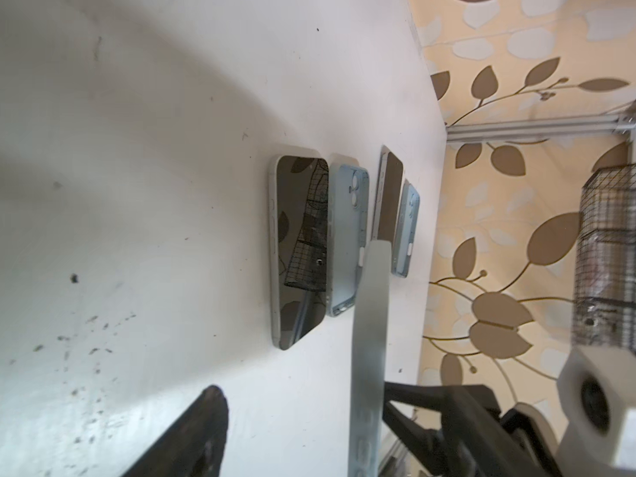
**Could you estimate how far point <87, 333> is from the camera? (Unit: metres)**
The depth is 0.131 m.

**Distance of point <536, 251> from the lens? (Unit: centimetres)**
That's 68.2 cm.

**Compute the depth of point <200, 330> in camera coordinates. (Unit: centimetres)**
Maybe 17.9 cm.

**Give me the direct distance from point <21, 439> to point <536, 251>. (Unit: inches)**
It's about 34.1 in.

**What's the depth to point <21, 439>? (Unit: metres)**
Roughly 0.116 m from the viewpoint.

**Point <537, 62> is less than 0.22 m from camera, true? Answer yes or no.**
no

